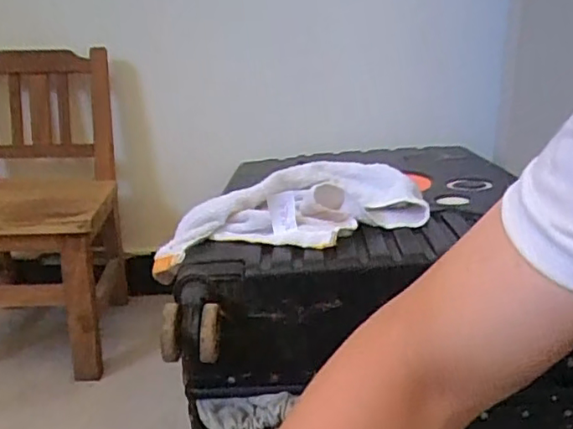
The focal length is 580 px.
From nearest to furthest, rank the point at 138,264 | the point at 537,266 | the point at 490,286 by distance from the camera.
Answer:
the point at 537,266, the point at 490,286, the point at 138,264

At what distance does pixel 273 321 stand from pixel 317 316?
0.043m

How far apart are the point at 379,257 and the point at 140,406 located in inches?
18.61

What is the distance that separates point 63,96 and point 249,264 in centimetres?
72.8

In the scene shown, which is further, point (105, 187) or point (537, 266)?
point (105, 187)

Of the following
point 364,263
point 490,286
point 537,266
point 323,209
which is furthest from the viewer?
point 323,209

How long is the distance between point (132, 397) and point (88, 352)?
109 millimetres

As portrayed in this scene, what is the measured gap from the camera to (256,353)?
0.578 meters

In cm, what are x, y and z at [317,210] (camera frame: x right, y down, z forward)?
(3.4, -0.4, 63.0)

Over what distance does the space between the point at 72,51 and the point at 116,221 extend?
31.9 centimetres

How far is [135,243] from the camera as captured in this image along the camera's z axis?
1.223m

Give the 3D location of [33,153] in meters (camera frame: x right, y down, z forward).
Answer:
(-0.459, -0.110, 1.053)

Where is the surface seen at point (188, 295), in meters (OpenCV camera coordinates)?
(-0.094, 0.078, 0.561)

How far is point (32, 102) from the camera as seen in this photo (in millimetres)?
1133

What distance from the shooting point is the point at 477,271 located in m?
0.285

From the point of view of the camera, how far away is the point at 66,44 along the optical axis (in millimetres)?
1017

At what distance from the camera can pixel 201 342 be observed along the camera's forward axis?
1.710 feet

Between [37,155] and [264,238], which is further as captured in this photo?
[37,155]

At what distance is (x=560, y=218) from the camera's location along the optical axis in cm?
23.8

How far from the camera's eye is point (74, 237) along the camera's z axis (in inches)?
32.45

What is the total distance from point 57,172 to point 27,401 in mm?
420

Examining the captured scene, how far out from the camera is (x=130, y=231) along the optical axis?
3.922 feet

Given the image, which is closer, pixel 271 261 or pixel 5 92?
pixel 271 261
